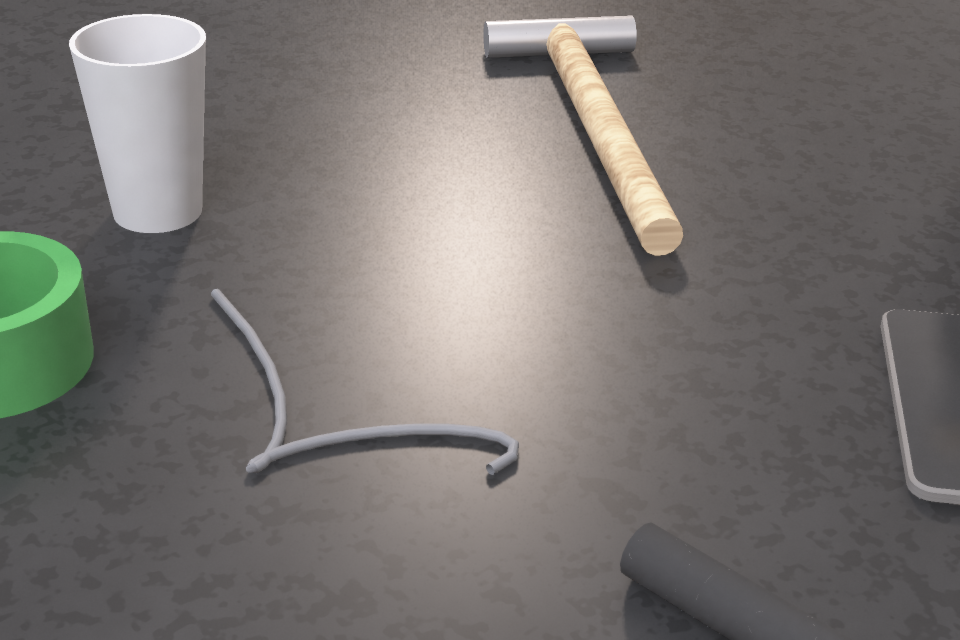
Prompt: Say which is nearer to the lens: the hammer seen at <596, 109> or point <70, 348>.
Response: point <70, 348>

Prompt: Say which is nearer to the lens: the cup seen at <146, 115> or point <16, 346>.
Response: point <16, 346>

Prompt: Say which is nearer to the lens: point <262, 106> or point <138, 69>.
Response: point <138, 69>

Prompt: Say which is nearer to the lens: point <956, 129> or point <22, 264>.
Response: point <22, 264>

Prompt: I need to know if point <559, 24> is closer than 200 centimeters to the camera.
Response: yes

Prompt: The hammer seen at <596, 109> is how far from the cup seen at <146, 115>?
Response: approximately 29.9 centimeters

